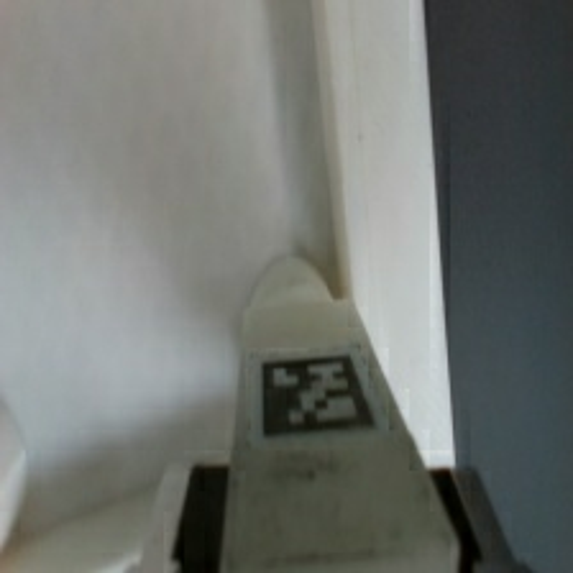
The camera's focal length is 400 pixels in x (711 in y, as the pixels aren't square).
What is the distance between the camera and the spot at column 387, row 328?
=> 12.4 centimetres
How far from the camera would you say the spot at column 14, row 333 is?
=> 14.0 centimetres
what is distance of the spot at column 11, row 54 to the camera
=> 13.0 centimetres
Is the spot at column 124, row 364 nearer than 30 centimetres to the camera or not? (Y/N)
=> Y
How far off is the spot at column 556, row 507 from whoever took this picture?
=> 17.1 centimetres
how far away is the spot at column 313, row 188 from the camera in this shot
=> 14.4 centimetres
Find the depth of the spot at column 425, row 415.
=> 12.9 centimetres
